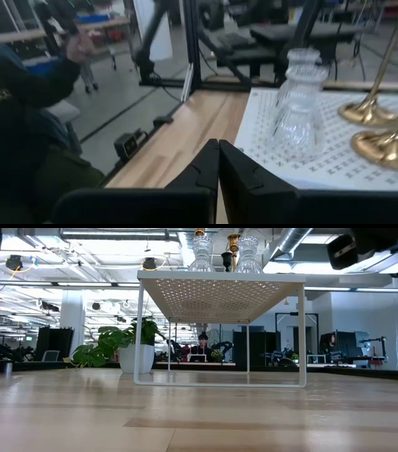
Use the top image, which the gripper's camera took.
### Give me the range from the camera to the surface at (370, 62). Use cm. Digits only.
302.6

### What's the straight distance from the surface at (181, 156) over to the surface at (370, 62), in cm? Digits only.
377.7

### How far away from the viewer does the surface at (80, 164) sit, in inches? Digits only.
29.9

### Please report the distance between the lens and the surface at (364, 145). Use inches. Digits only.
8.6

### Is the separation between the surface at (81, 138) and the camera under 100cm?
nope

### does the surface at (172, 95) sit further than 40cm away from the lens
yep

